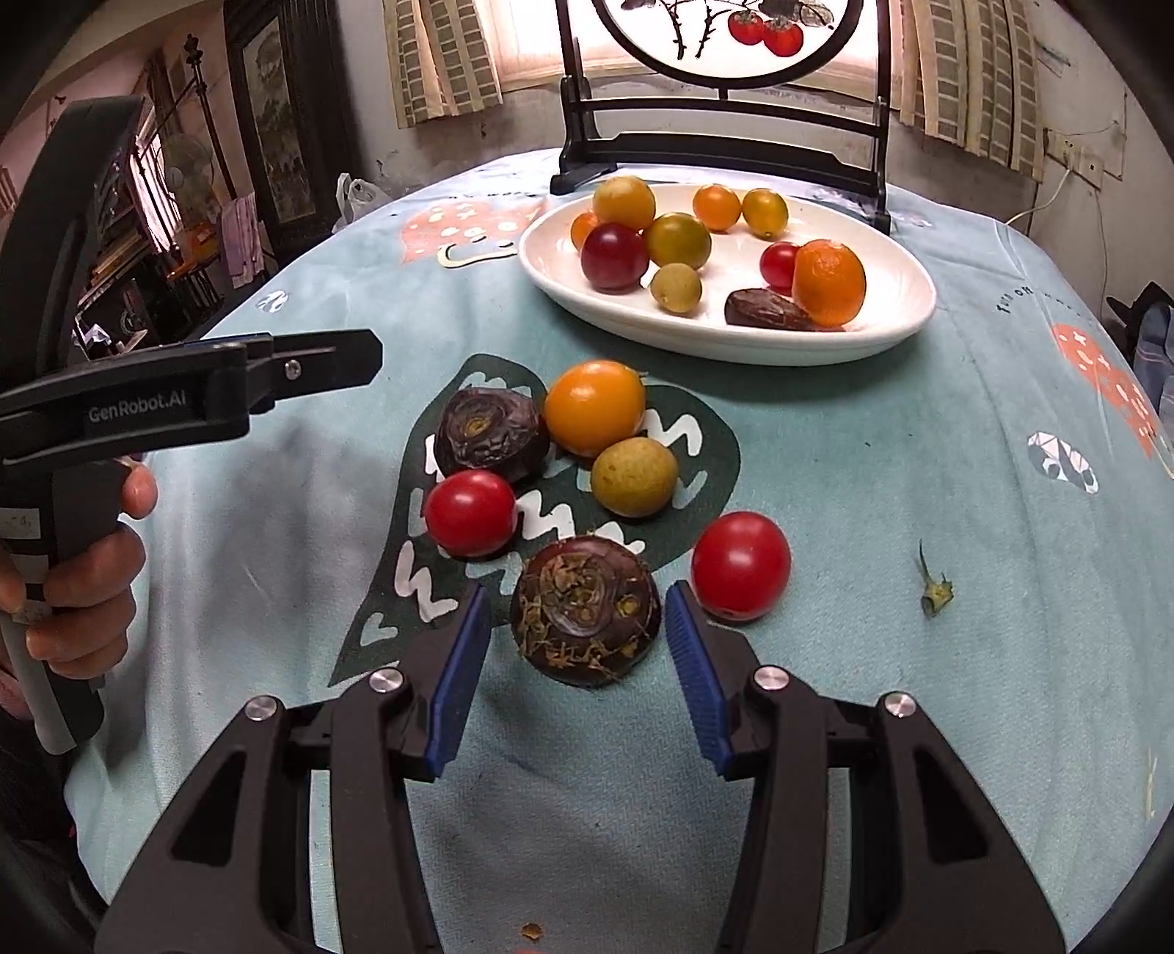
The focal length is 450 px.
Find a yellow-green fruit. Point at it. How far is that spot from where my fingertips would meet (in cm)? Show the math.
Where the fingertips would meet: pixel (585, 604), depth ≈ 12.9 cm
Yellow-green fruit: pixel (633, 475), depth ≈ 13.9 cm
Forward = object depth - fingertip depth = 13.9 - 12.9 = 1.0 cm
Right of the fingertips ≈ 1.5 cm
Down from the fingertips ≈ -3.8 cm
Straight-line distance = √(forward² + right² + down²) = √(1.0² + 1.5² + (-3.8)²) = 4.2 cm
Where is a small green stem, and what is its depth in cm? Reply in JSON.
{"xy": [934, 584], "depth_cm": 11.2}
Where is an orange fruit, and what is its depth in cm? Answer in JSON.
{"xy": [595, 408], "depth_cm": 15.3}
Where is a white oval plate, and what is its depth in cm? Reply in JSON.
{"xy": [903, 294], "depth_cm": 20.1}
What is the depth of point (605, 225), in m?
0.219
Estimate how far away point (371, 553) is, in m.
0.154
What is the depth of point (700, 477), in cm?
15.8
